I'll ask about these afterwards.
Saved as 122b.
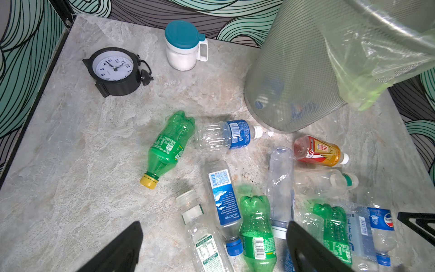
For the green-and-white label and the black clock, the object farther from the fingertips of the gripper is the black clock.
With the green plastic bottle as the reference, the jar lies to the left in the picture.
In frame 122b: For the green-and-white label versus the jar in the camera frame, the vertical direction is down.
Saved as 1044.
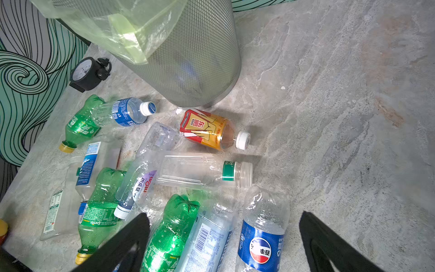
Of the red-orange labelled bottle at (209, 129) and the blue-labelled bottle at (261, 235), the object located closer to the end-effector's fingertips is the blue-labelled bottle.
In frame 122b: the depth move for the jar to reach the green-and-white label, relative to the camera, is closer
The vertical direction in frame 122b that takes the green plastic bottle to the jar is up.
